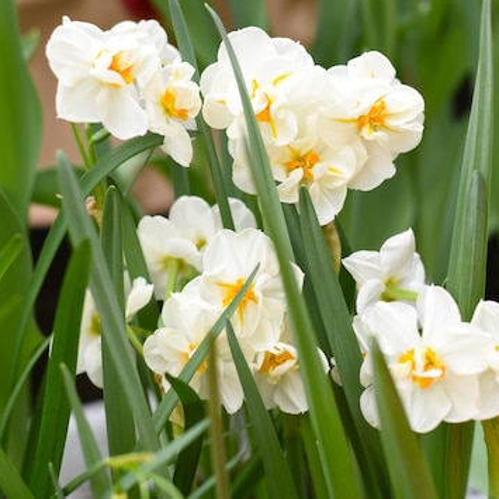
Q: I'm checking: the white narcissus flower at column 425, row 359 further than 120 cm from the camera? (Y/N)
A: N
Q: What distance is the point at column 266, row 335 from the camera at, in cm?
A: I'd say 59.9 cm.
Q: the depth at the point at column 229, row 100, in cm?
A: Somewhere near 60.2 cm.
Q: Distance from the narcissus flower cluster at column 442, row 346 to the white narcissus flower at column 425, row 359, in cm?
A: Around 0.7 cm, point to point.
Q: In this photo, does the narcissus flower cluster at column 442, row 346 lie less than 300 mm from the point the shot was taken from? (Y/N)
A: N
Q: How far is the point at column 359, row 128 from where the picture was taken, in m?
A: It's about 0.608 m away.
